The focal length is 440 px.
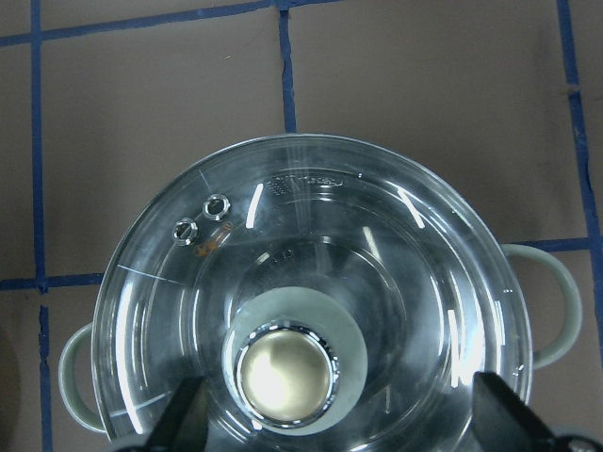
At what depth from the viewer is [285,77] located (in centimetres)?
39.4

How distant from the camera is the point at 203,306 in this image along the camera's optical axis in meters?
0.293

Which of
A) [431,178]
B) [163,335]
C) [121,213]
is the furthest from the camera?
[121,213]

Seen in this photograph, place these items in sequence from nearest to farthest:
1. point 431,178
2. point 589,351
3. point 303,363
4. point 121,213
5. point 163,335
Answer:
point 303,363
point 431,178
point 163,335
point 589,351
point 121,213

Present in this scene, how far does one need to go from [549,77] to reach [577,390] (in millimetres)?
260

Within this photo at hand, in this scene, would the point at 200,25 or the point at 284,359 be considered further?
the point at 200,25

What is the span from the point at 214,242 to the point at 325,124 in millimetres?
165

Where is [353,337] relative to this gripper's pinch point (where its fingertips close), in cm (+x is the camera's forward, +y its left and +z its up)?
(4.0, -1.1, 0.7)

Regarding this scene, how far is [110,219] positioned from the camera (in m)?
0.402

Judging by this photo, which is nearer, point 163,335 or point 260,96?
point 163,335

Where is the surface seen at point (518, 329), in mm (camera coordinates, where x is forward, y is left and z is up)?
(239, -117, -56)

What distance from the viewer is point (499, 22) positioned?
37.8 centimetres

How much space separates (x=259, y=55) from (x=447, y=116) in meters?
0.176

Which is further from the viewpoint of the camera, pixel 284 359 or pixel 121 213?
pixel 121 213

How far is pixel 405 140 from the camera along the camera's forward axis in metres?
0.379

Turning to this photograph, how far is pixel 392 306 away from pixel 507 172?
0.531ft

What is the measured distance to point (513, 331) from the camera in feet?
0.790

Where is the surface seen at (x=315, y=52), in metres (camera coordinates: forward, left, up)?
(0.393, -0.010, 0.156)

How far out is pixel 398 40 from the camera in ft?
1.266

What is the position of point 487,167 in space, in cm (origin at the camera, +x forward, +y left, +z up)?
(37.1, -15.6, 5.0)

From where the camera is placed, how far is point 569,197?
36.2 centimetres

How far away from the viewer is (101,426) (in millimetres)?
271

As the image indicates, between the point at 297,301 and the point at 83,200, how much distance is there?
297 millimetres

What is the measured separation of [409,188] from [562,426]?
253 mm

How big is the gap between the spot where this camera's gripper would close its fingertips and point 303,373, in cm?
2.3

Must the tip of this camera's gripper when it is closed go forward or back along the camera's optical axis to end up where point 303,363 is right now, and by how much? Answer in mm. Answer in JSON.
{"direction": "forward", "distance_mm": 19}

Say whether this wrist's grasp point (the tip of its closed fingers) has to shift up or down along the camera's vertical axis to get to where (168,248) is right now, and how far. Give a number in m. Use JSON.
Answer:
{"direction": "up", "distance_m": 0.044}
